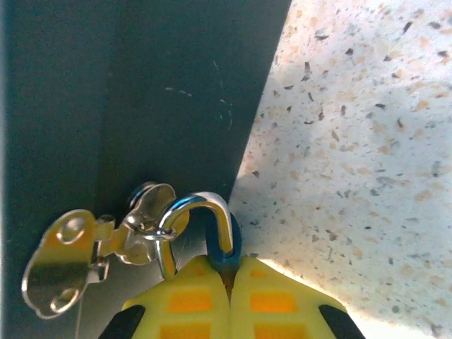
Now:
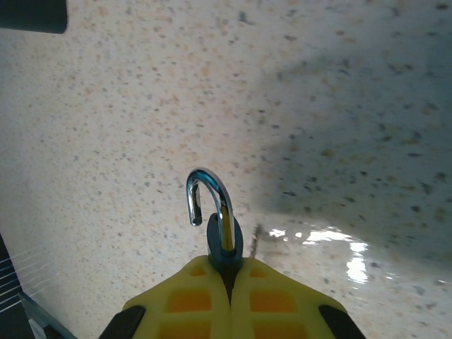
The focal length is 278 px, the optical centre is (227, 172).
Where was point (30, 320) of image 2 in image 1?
out of view
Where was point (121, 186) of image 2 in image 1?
out of view
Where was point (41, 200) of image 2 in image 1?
out of view
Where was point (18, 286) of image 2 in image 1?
out of view
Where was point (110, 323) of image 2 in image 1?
on the gripper
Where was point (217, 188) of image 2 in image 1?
moved
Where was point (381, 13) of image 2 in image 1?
out of view
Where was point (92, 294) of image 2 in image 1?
out of view
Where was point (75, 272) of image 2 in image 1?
out of view
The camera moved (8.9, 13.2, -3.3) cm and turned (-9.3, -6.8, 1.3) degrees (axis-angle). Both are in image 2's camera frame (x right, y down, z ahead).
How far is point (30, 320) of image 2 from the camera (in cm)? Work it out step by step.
In image 1: out of view, so can't triangulate
Depth by eye ≈ 66.0 cm
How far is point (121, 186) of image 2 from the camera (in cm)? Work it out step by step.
In image 1: out of view, so can't triangulate
Depth by eye ≈ 19.3 cm
